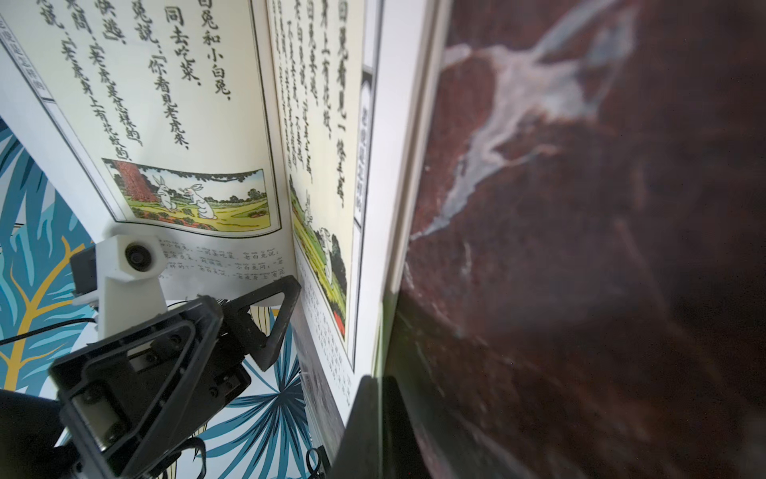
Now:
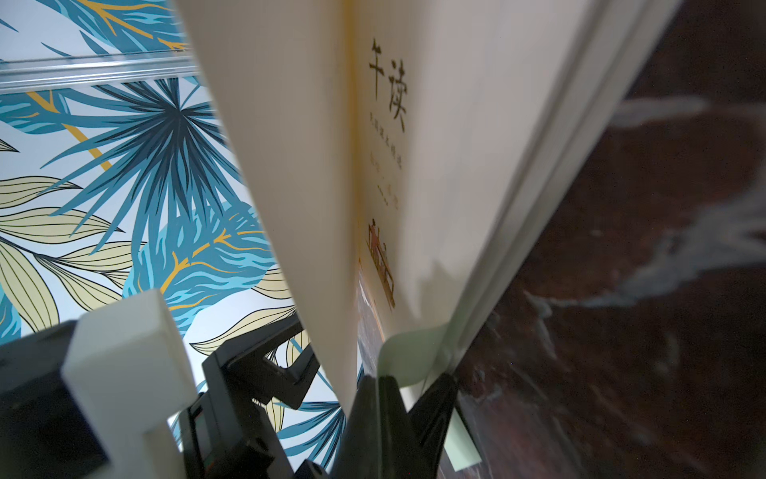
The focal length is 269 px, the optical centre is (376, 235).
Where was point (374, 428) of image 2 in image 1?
on the gripper
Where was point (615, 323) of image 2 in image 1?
[441, 243]
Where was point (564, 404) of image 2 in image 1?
[420, 326]
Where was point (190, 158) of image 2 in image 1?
hidden
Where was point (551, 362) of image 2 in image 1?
[411, 292]
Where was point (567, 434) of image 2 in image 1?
[423, 353]
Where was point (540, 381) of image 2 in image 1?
[407, 312]
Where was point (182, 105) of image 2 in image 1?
hidden
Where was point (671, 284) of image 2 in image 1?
[464, 200]
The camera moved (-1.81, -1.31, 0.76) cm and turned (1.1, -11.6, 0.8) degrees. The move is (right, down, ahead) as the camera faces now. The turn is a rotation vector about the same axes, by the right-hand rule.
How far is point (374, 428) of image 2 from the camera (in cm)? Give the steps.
Match in image 1: it moves with the camera, so can't triangulate
Depth by eye ≈ 7.0 cm
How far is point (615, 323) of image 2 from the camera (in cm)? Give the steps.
Match in image 1: (441, 243)
Lens distortion: small
With the camera's turn undone = (441, 243) rotated by (-1.1, 11.6, -0.8) degrees = (503, 248)
Disparity in x = 503 − 615 = -112 px
Pixels from centre = 503 − 376 = 127 px
Depth = (focal length × move right − pixels from centre × move ahead) ÷ disparity = (269 × (-1.81) − 127 × 0.76) ÷ (-112) = (-486.89 − 96.52) ÷ (-112) = -583.41 ÷ (-112) = 5.2 cm
